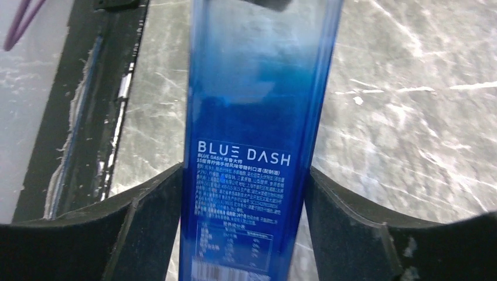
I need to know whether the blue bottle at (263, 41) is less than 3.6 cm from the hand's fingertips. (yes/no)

No

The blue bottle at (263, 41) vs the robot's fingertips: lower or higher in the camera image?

Higher

